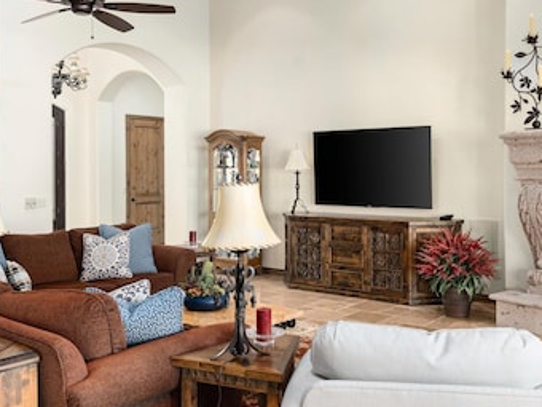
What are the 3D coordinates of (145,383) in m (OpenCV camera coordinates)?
(-0.48, 0.69, 2.48)

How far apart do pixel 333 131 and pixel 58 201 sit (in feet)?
16.4

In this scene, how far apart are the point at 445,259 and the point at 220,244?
358 cm

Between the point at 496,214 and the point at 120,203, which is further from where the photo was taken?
the point at 120,203

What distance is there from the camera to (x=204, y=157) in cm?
840

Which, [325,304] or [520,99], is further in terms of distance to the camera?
[325,304]

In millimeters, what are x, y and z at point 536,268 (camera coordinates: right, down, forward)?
(2201, 539, 5153)

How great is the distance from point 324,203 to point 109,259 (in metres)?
2.67

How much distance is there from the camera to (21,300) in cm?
261

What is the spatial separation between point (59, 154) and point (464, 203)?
6.44 metres

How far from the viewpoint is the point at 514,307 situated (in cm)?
511

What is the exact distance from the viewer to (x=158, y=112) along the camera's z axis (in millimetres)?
10369

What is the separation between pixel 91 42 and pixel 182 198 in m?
2.29

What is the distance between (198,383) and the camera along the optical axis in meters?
2.70

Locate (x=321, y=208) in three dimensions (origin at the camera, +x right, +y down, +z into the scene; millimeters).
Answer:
(591, 50, 7326)

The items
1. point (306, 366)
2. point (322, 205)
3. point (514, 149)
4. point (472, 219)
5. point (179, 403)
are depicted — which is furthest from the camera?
point (322, 205)

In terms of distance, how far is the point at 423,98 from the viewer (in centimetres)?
638

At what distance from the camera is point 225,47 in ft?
27.2

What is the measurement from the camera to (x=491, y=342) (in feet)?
6.16

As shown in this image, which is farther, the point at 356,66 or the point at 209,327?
the point at 356,66

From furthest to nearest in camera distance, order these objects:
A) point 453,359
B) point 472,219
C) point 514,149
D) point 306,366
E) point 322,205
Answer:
point 322,205 → point 472,219 → point 514,149 → point 306,366 → point 453,359

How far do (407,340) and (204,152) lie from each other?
21.9 ft

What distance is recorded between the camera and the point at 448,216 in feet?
20.1
